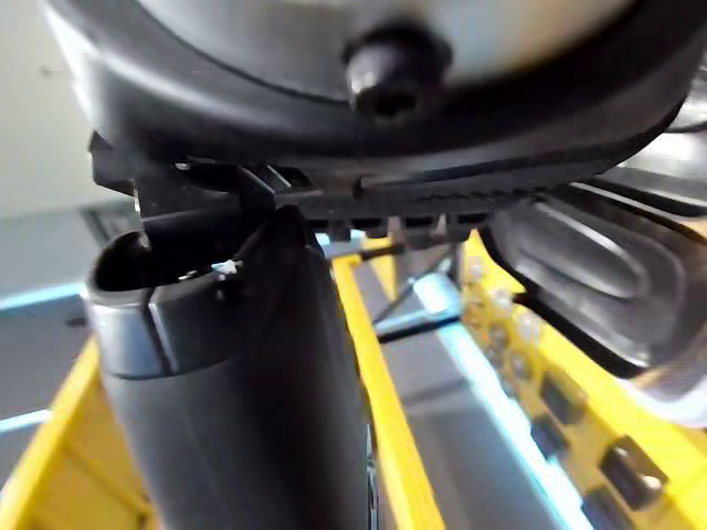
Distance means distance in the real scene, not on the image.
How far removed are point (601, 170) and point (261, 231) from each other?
70 mm

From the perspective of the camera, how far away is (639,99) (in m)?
0.054

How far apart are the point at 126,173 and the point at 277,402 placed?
5.3cm

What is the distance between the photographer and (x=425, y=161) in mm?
59

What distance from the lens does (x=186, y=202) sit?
0.210 feet

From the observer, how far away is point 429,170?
2.47 inches

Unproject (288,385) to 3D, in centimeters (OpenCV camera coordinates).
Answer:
(-1.3, 2.1, 6.0)

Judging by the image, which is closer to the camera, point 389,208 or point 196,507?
point 196,507

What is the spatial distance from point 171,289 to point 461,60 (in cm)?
5.4

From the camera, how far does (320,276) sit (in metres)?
0.071

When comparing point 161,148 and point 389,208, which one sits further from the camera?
point 389,208

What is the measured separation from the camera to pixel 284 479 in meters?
0.064

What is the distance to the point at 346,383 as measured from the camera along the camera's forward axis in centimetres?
7.6

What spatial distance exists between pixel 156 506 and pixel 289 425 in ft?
0.110

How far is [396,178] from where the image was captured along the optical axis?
6.6cm

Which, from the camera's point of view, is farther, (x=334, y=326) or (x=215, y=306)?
(x=334, y=326)

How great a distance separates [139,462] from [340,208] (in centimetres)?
6.7

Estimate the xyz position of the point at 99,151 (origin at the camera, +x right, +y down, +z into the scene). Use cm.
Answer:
(-5.2, -2.4, 6.6)

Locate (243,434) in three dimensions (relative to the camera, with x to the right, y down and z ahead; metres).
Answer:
(-0.020, 0.028, 0.057)

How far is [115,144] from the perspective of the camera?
0.062 meters

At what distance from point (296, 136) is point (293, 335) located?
0.113ft
